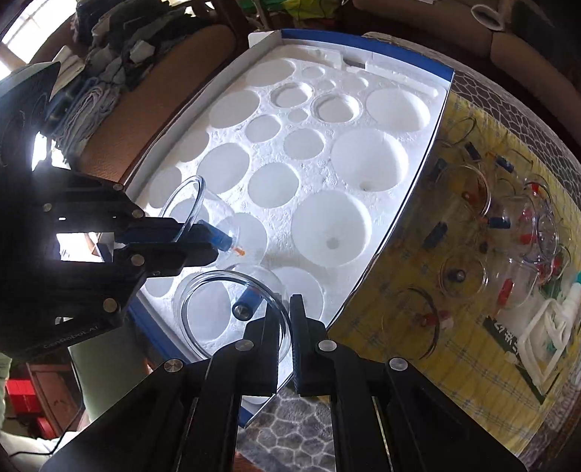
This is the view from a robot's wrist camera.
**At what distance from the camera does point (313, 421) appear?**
19.3 cm

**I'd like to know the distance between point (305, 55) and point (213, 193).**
23.2 cm

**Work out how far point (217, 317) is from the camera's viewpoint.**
16.1 cm

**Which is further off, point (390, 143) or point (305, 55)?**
point (305, 55)

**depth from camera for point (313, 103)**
20.7 cm

